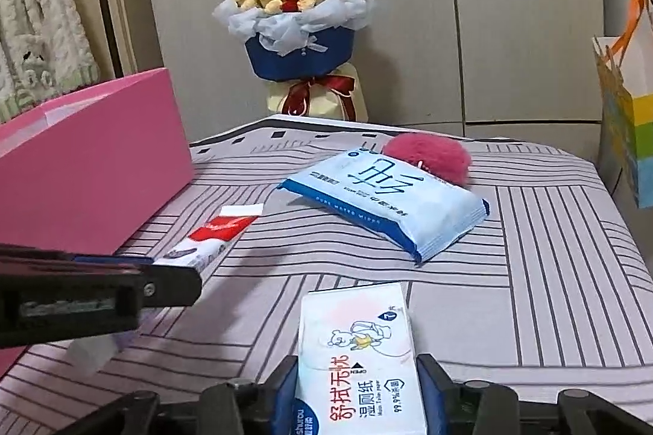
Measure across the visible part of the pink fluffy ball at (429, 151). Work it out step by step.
Physical size ≈ 6.1 cm
Endpoints: (395, 136), (468, 168)
Size in the image = √((468 - 395)² + (168 - 136)²) = 80 px
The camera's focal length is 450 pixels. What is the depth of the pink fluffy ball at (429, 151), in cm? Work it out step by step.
Depth = focal length · physical size / size in the image = 450 · 6.1 / 80 = 34.3 cm
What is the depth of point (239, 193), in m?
0.380
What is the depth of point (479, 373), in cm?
18.7
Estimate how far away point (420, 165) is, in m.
0.319
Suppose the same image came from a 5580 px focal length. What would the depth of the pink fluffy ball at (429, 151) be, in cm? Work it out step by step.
Depth = focal length · physical size / size in the image = 5580 · 6.1 / 80 = 425.5 cm
